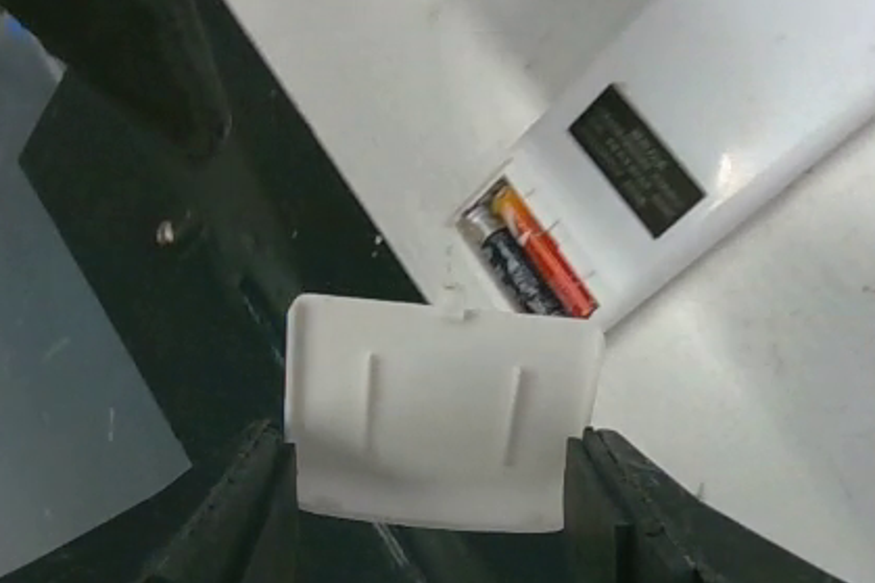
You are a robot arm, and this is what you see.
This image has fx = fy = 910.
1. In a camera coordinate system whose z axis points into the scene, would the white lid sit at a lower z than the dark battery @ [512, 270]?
Yes.
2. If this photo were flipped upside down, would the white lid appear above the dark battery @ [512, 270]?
Yes.
